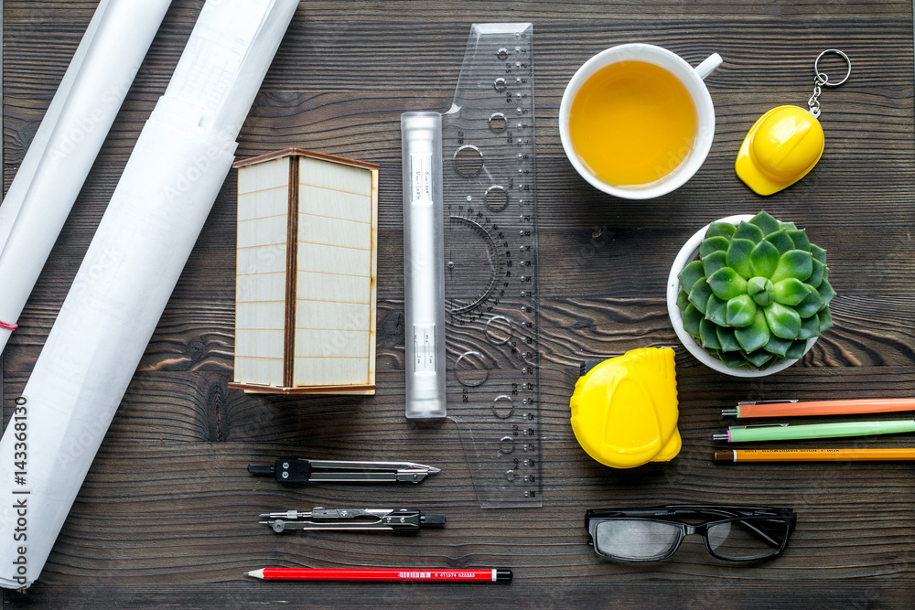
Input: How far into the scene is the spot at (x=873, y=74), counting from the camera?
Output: 461 mm.
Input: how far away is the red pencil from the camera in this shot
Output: 446 mm.
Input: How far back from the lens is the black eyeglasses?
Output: 447 mm.
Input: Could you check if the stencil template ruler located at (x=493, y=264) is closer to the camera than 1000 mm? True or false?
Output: True.
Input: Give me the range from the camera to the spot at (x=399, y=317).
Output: 458 mm.
